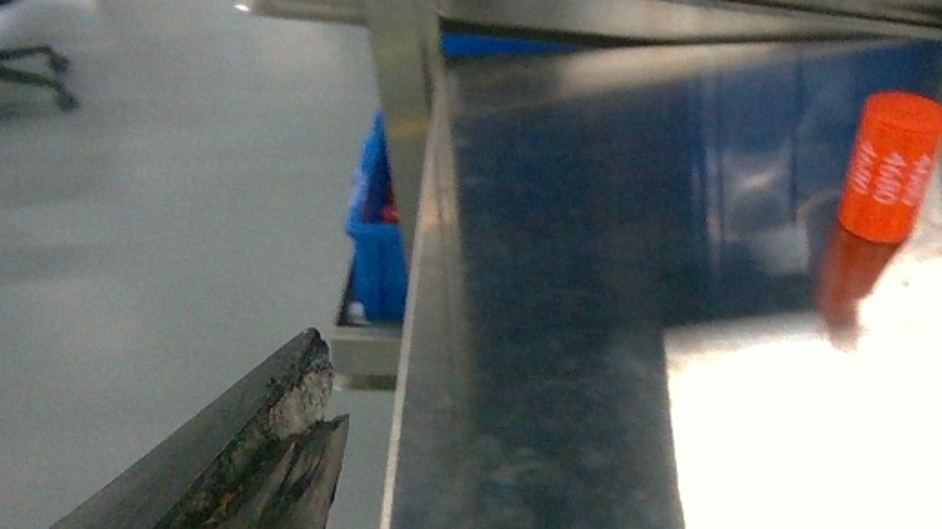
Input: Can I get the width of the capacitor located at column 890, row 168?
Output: 4.5 cm
